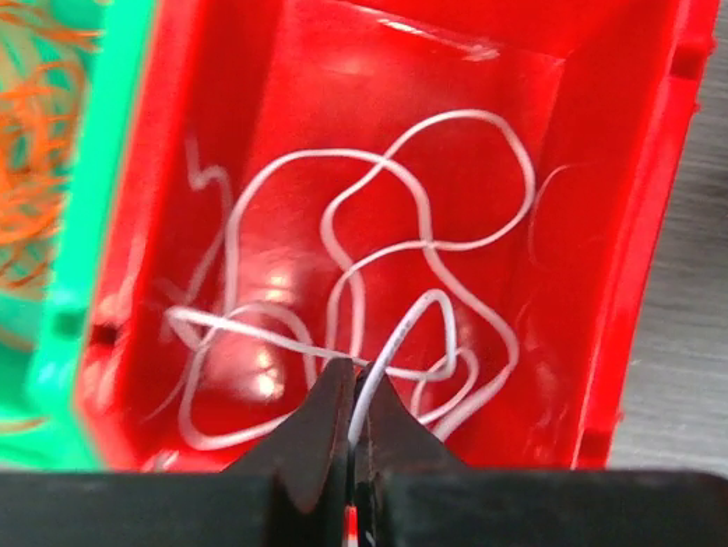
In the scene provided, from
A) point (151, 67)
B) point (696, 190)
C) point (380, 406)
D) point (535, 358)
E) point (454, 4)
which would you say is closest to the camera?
point (380, 406)

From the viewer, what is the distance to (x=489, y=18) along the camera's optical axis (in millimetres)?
192

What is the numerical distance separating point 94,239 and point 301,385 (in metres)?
0.10

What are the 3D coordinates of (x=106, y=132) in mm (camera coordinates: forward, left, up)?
(132, 56, 30)

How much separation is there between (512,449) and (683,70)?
0.349 feet

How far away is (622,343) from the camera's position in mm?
136

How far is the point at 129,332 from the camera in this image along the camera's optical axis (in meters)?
0.13

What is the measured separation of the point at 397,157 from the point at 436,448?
13.5cm

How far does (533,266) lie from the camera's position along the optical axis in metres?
0.19

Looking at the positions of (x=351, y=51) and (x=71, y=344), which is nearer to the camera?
(x=71, y=344)

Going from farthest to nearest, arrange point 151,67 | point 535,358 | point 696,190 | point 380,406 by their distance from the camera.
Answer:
1. point 696,190
2. point 535,358
3. point 151,67
4. point 380,406

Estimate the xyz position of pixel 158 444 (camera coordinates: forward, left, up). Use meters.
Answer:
(0.165, 0.057, -0.047)

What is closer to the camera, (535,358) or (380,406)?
(380,406)

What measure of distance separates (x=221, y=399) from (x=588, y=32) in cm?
16.3

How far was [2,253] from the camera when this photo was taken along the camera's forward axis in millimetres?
198

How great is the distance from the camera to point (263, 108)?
0.677 feet

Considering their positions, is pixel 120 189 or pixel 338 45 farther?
pixel 338 45

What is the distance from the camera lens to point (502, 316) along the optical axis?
20.5cm

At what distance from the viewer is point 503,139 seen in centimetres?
20.8

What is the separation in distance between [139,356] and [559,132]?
0.464ft

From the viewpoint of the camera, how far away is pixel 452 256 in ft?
0.68

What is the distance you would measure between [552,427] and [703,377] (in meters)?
0.10

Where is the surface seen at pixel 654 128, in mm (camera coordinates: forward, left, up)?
(134, -64, 32)
